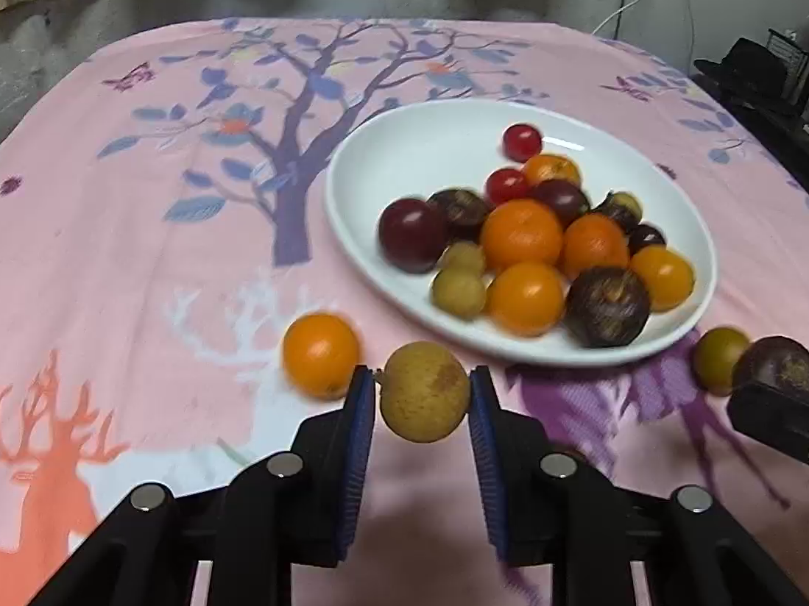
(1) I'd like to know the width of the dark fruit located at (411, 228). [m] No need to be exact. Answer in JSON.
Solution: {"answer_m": 0.04}
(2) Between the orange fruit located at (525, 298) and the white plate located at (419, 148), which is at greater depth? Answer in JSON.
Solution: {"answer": "white plate"}
